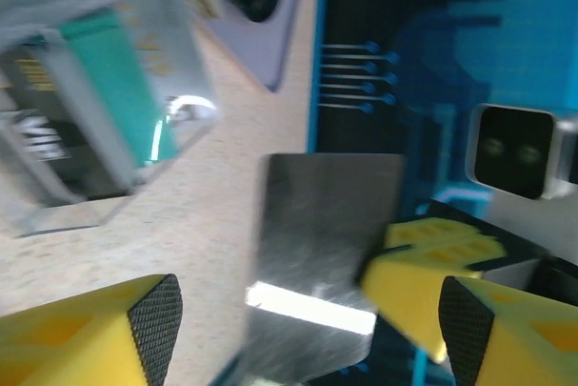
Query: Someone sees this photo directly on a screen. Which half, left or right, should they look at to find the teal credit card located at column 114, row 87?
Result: Left.
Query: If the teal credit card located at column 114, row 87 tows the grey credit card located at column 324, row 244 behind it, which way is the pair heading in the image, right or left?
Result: Left.
